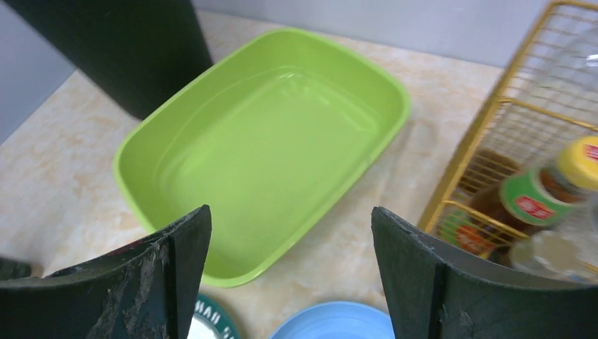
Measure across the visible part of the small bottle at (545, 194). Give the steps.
True size ≈ 4.2 cm
Opposite edges: (531, 167), (559, 220)
Size in pixels = sqrt((559 - 531)^2 + (220 - 167)^2) = 60 px
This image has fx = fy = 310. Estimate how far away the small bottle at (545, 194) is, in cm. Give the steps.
Distance from the camera = focal length * true size / size in pixels = 310 * 4.2 / 60 = 21.7 cm
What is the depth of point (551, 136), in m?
0.241
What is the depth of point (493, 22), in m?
0.450
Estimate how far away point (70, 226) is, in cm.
44.9
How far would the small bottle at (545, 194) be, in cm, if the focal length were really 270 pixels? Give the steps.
Distance from the camera = focal length * true size / size in pixels = 270 * 4.2 / 60 = 18.9 cm
